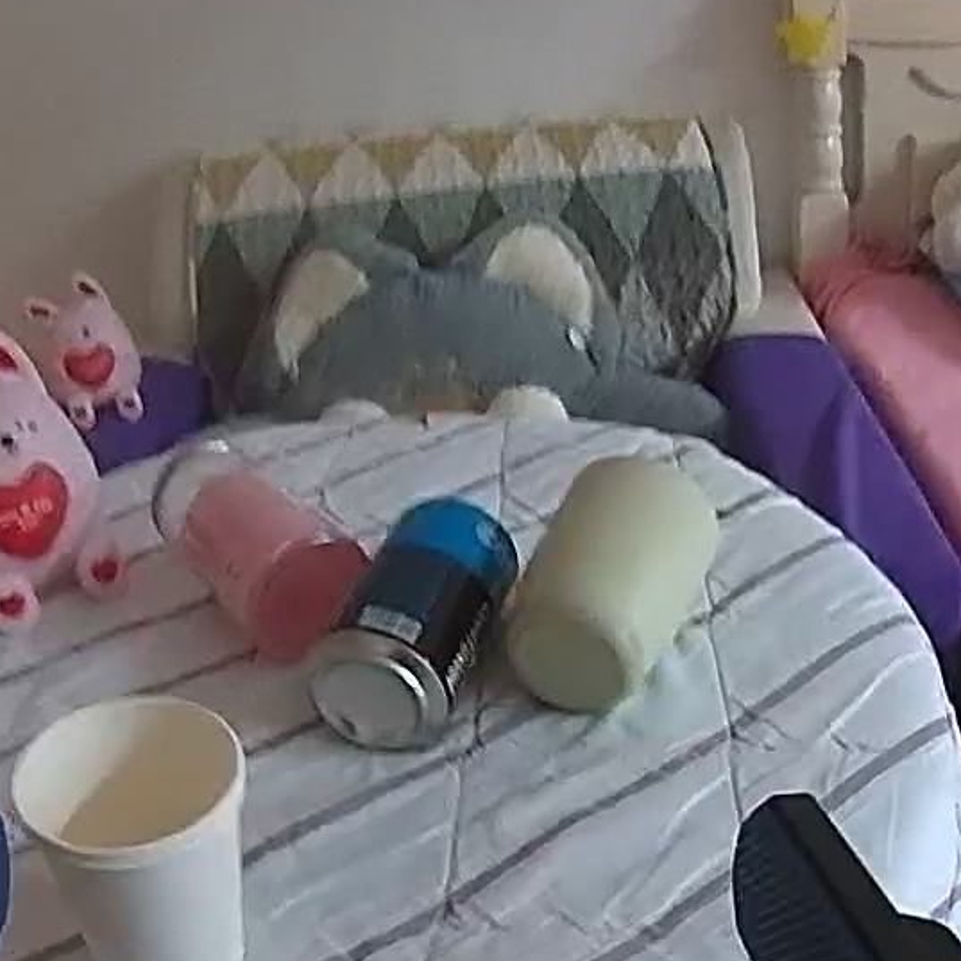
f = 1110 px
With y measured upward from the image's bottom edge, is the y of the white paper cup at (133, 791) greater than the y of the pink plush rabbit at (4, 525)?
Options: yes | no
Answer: no
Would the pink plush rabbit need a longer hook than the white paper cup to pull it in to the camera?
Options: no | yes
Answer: yes
